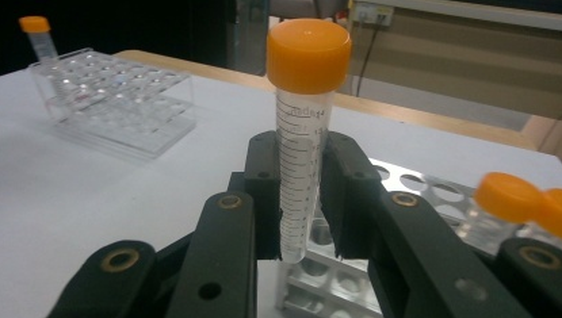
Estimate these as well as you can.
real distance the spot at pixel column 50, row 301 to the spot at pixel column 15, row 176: 16 cm
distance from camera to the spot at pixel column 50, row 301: 19 cm
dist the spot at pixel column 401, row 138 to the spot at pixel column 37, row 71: 44 cm
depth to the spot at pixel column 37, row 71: 32 cm
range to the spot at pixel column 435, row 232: 6 cm
